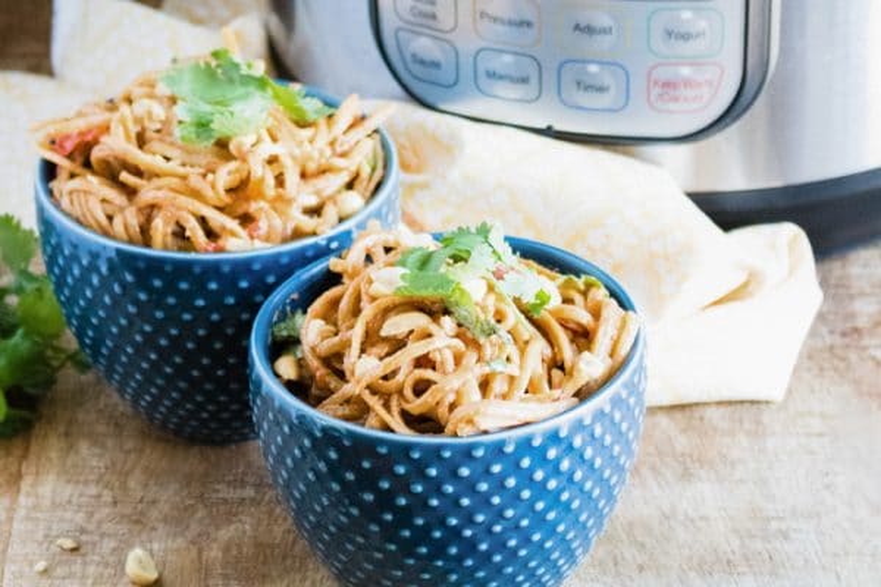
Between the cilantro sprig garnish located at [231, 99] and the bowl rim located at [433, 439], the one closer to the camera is the bowl rim.
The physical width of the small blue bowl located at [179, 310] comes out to 11.3 cm.
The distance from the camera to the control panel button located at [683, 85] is 80.3 cm.
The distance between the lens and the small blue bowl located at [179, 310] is 73.5 cm.
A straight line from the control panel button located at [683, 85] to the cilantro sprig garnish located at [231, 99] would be 16.4 cm long.
